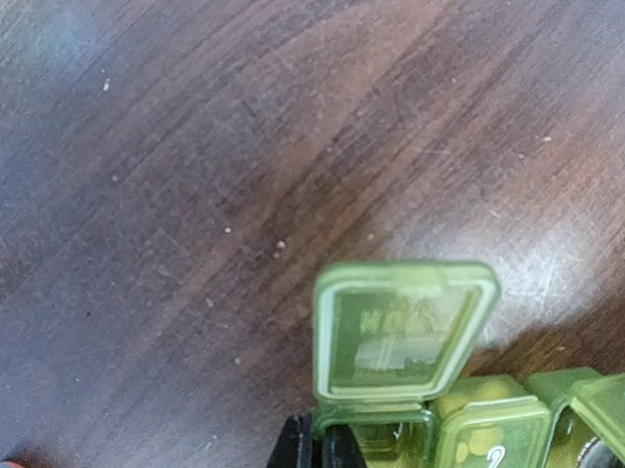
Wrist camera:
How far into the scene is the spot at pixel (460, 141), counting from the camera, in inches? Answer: Roughly 3.7in from the viewpoint.
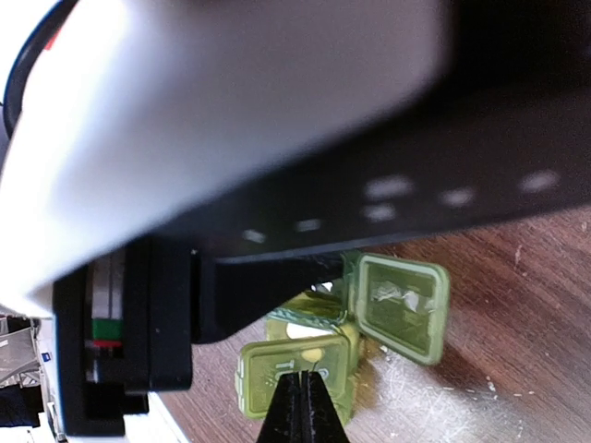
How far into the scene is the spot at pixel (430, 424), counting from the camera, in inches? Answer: Roughly 4.2in from the viewpoint.
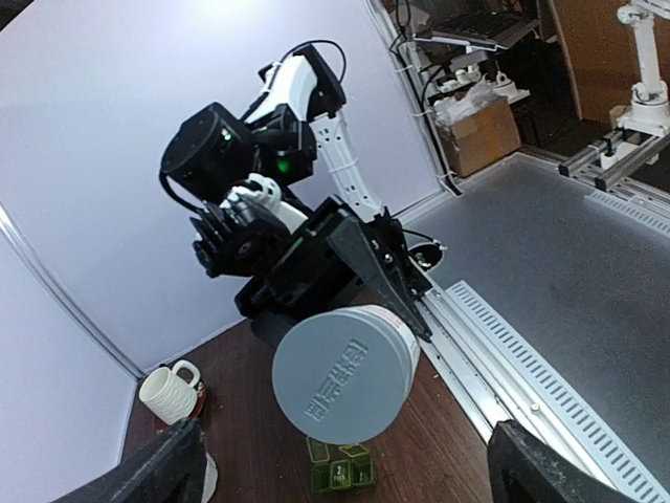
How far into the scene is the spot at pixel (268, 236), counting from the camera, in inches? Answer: Roughly 6.5in from the viewpoint.
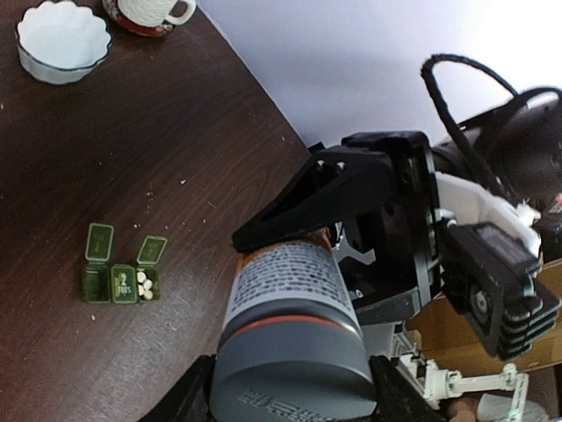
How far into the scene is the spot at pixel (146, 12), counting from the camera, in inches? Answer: Roughly 14.7in from the viewpoint.
